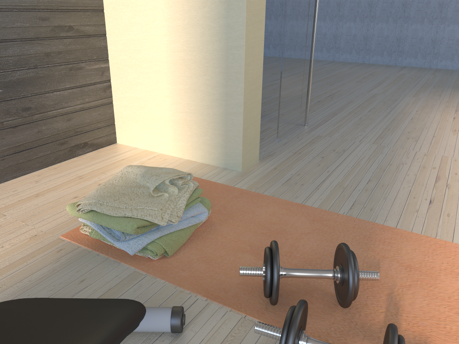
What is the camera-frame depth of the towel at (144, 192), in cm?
145.1
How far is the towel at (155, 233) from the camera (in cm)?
149.4
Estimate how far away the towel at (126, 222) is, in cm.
146.8
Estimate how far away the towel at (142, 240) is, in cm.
147.7
